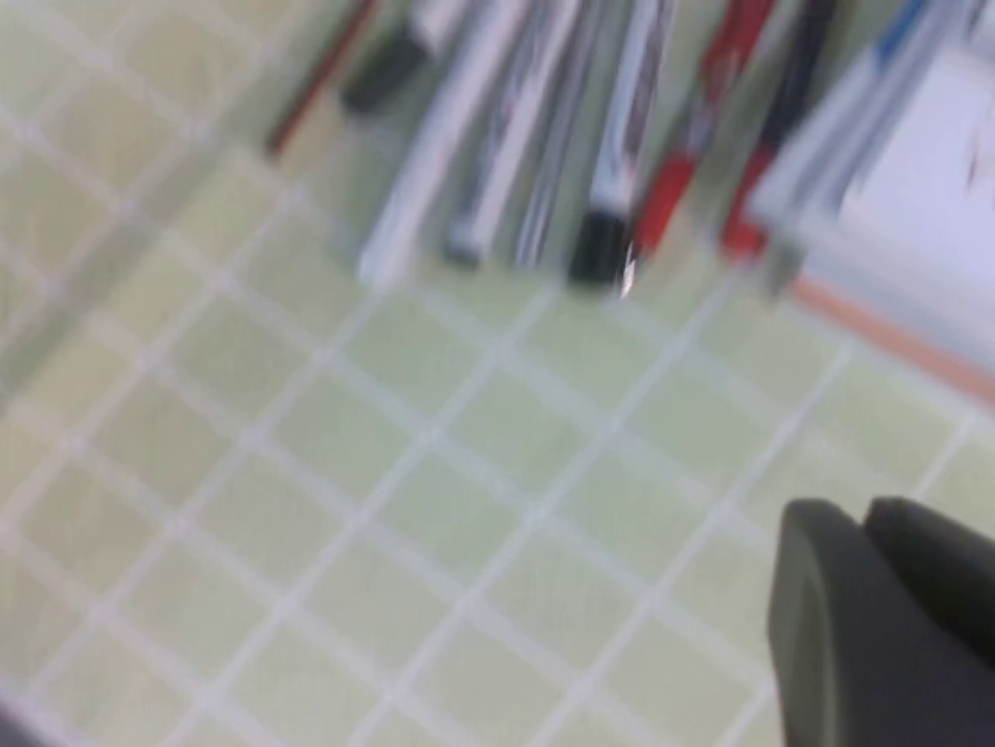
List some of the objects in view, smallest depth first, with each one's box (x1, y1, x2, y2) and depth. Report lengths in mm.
- white notebook: [840, 50, 995, 299], 274 mm
- white pen: [569, 0, 675, 293], 327 mm
- black and red pen: [721, 0, 840, 260], 331 mm
- white pen: [446, 0, 580, 266], 333 mm
- white pen: [359, 0, 532, 288], 334 mm
- silver pen: [515, 0, 608, 269], 337 mm
- white pen: [340, 0, 479, 114], 341 mm
- red pen: [633, 0, 774, 258], 342 mm
- red pen: [264, 0, 381, 159], 351 mm

